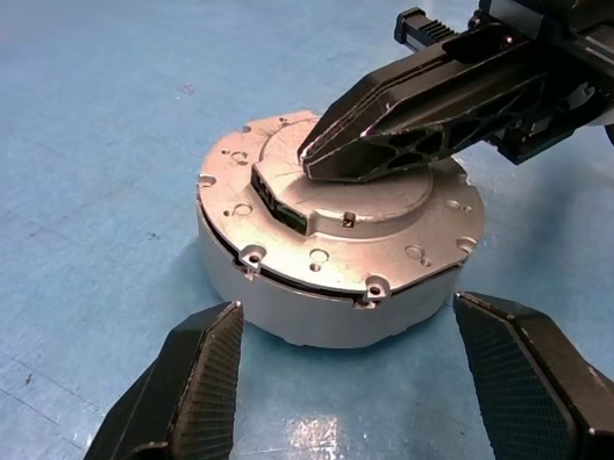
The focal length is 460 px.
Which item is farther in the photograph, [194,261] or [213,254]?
[194,261]

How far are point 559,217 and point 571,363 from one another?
149 mm

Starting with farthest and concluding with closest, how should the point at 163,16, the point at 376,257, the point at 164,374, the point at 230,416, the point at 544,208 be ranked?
1. the point at 163,16
2. the point at 544,208
3. the point at 376,257
4. the point at 230,416
5. the point at 164,374

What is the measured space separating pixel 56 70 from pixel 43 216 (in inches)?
4.09

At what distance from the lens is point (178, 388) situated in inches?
2.72

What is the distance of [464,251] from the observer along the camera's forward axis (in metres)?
0.129

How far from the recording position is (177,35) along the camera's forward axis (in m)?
0.269

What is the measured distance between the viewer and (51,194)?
0.557ft

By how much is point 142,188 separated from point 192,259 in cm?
4.2

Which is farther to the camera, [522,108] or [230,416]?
[522,108]

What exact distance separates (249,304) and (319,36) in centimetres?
22.1

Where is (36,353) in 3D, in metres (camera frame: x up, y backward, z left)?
(-0.035, -0.125, 0.076)

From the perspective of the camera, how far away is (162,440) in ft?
0.198

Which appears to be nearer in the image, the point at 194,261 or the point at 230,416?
the point at 230,416

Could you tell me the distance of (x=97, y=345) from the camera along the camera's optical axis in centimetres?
13.0

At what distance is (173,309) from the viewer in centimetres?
14.2

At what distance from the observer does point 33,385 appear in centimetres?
11.9

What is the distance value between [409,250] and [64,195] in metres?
0.128

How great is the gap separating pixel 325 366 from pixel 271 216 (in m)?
0.047

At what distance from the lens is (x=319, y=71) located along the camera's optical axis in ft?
0.855

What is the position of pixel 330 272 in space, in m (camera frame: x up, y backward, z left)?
(-0.011, -0.118, -0.006)

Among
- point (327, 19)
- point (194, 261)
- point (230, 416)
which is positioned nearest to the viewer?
point (230, 416)

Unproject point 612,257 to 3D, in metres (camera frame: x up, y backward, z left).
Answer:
(-0.011, -0.185, -0.125)
